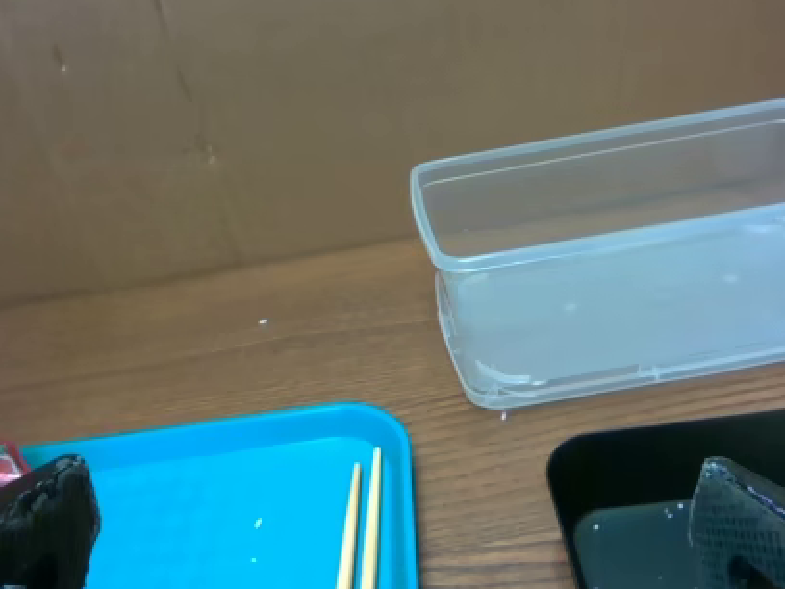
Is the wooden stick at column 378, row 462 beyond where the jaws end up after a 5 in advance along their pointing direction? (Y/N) Y
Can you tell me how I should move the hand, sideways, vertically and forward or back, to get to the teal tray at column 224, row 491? left: 3.8 in, then down: 7.9 in, then forward: 7.8 in
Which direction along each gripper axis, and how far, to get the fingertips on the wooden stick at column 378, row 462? left: 0.3 in, then down: 7.0 in, then forward: 7.9 in
